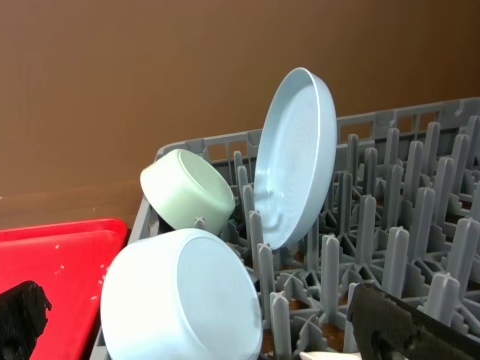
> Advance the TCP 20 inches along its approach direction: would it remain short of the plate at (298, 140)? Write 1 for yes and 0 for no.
0
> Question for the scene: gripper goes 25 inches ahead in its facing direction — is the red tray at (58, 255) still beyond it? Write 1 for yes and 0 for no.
0
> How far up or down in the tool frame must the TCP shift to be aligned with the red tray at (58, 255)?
The gripper's vertical error to the red tray at (58, 255), expressed in its own frame, is 8.3 inches down.
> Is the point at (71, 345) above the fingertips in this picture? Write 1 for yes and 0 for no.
0.
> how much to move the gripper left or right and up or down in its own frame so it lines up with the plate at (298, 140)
To center the plate at (298, 140) on the tool axis, the gripper moves 4.3 inches right and 1.5 inches down.
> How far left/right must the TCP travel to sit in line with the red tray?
With respect to the gripper tips, the lateral displacement of the red tray is 7.6 inches left.
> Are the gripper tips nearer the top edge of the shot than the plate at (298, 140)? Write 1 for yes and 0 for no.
0.
